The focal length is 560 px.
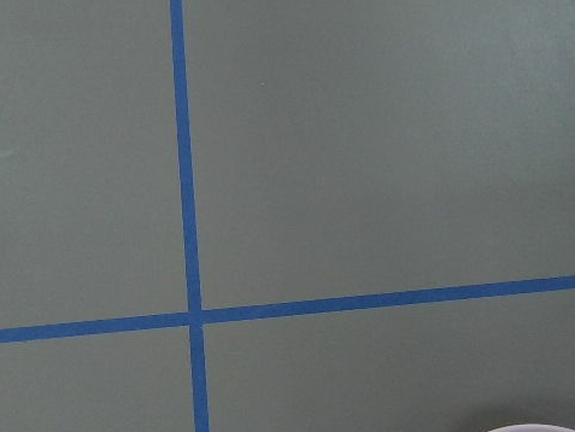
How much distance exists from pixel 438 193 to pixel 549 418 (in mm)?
185

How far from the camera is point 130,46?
0.475 m

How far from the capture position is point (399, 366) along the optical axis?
41.0 cm

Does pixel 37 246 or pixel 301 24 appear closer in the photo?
pixel 37 246

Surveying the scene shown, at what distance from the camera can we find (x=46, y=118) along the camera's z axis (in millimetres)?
453

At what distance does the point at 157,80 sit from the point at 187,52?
3.5 cm

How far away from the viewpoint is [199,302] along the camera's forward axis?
41.7 centimetres

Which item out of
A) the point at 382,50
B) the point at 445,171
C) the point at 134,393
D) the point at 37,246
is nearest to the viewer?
the point at 134,393

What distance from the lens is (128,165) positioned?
445 millimetres

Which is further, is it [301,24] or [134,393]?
[301,24]

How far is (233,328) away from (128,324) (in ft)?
0.256

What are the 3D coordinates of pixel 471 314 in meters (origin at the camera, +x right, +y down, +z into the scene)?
(0.140, 0.074, 0.423)

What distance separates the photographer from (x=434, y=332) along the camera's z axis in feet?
1.372

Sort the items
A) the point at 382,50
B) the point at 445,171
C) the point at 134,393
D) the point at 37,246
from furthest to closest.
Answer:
the point at 382,50, the point at 445,171, the point at 37,246, the point at 134,393

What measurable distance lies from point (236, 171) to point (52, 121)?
0.155 meters

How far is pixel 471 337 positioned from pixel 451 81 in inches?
8.33

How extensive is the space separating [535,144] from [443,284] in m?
0.143

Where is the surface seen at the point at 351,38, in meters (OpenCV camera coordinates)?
(0.054, -0.151, 0.485)

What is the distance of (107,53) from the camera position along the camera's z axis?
1.549ft

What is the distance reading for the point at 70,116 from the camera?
45.5cm

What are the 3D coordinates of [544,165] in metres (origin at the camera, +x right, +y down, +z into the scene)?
(0.208, -0.040, 0.459)

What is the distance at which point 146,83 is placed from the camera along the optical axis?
46.6 cm

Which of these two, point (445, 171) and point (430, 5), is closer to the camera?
point (445, 171)
